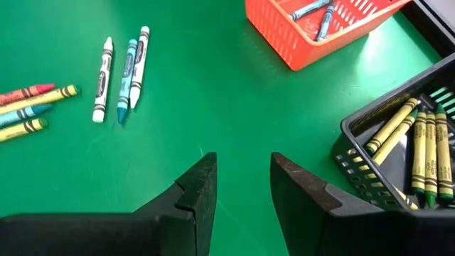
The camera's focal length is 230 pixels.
When the gripper slides sideways to push the yellow crayon @ (381, 136), which side of the gripper trails, left or right, from the camera's view?
Options: right | left
left
Would the yellow crayon @ (381, 136) survive a crop that discards the left half of the image?
Options: yes | no
yes
A robot computes the horizontal offset from the thin crayon @ (122, 105) to the yellow-green crayon @ (444, 170) in image pixels, with x increasing rightward. Is that offset positive or negative?
Options: positive | negative
positive
Does a band rising from the image's bottom edge touch the thin crayon @ (122, 105) before it touches the yellow-green crayon @ (444, 170)?
Options: yes | no
no
If the yellow-green crayon @ (444, 170) and the thin crayon @ (122, 105) were packed in a box in reverse order from how the photo shows them, which side would the thin crayon @ (122, 105) be on, right or left?
Options: left | right
right
